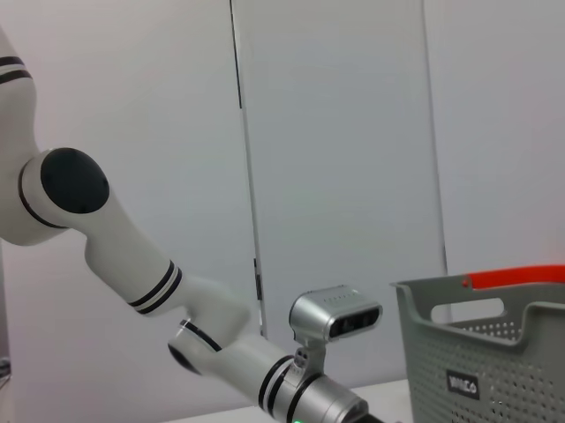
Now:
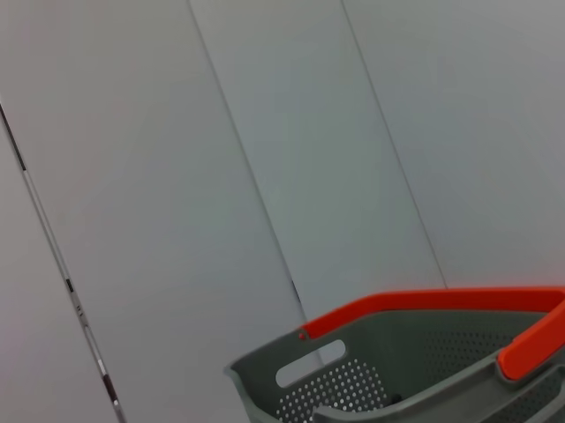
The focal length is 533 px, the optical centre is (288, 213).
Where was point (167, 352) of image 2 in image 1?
[316, 272]
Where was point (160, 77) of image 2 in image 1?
[374, 21]
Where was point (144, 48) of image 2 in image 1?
out of view
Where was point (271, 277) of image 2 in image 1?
[426, 235]
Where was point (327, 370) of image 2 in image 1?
[481, 323]
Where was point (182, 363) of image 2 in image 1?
[326, 287]
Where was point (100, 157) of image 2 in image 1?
[304, 80]
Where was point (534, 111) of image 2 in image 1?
out of view
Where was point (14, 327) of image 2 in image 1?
[199, 207]
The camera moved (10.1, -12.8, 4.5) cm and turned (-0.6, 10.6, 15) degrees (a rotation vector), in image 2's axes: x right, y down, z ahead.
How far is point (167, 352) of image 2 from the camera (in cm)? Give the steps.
Same point in image 1: (316, 272)
Lens distortion: small
Without the rotation = (316, 272) rotated by (0.6, -10.6, -15) degrees = (232, 270)
Disparity in y = 270 - 352 = -82 px
Pixels from centre = 270 - 213 = 57 px
Depth = (focal length * move down - pixels from centre * move ahead) / disparity = (533 * (-12.8) - 57 * 4.5) / (-82) = (-6822.4 - 256.5) / (-82) = -7078.9 / (-82) = 86.3 cm
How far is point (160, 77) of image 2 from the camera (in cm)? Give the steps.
Same point in image 1: (374, 21)
Lens distortion: small
Without the rotation = (374, 21) rotated by (0.6, -10.6, -15) degrees = (223, 13)
Disparity in y = 13 - 77 = -64 px
Pixels from centre = 13 - 213 = -200 px
Depth = (focal length * move down - pixels from centre * move ahead) / disparity = (533 * (-12.8) - (-200) * 4.5) / (-64) = (-6822.4 - (-900)) / (-64) = -5922.4 / (-64) = 92.5 cm
